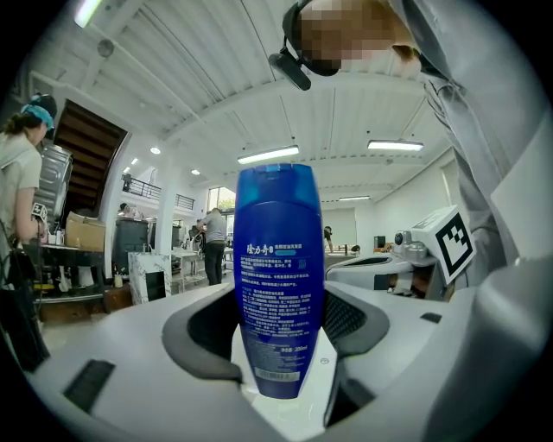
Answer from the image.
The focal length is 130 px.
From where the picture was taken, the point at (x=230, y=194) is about 234.5 in away.
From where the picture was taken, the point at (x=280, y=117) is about 68.1 in away.
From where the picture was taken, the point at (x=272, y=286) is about 3.0 in away.
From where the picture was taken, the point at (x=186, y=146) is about 84.7 in away.
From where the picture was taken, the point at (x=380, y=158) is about 93.9 in away.
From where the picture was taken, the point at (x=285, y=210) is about 3.0 in away.
